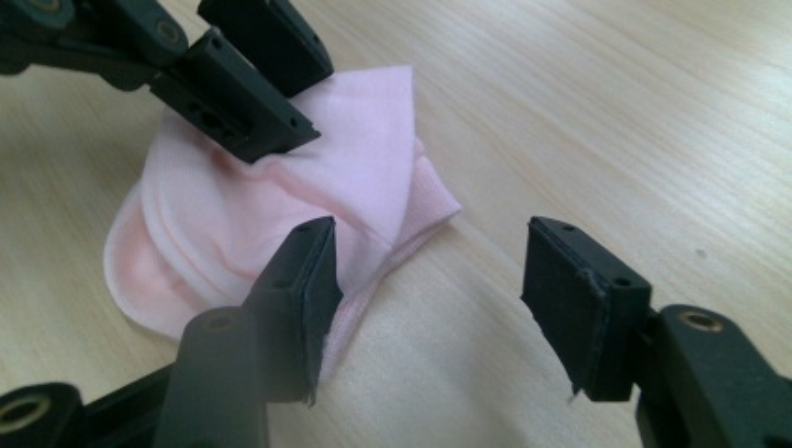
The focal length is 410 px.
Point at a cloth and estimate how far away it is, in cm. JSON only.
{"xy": [213, 210], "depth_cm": 10.3}
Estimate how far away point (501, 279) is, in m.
0.128
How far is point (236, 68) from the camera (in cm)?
10.2
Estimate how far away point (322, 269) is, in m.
0.077
